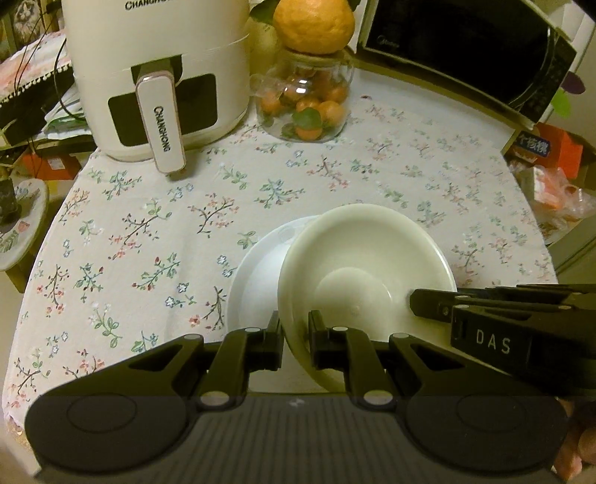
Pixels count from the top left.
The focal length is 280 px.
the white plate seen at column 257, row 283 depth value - 22.0 cm.
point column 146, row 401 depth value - 5.2 cm.
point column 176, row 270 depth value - 24.9 cm.
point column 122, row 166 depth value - 29.9 cm.
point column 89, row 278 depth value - 22.9 cm.
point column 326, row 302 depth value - 17.5 cm.
